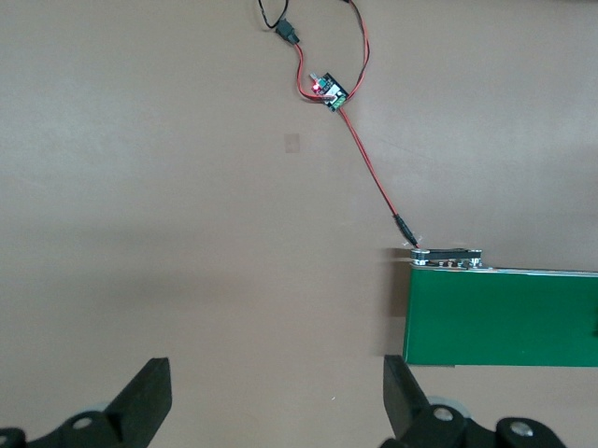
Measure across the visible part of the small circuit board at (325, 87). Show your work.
Actual size ≈ 6.5 cm
Edges: (311, 73), (342, 104)
Apparent size = sqrt((342 - 311)^2 + (104 - 73)^2) = 44 px
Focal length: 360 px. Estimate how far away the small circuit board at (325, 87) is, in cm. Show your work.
Depth = focal length * actual size / apparent size = 360 * 6.5 / 44 = 53.2 cm
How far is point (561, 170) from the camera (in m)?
0.594
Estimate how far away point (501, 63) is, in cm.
56.5
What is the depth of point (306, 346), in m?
0.611
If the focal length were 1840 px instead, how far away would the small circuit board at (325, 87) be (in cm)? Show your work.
Depth = focal length * actual size / apparent size = 1840 * 6.5 / 44 = 271.8 cm
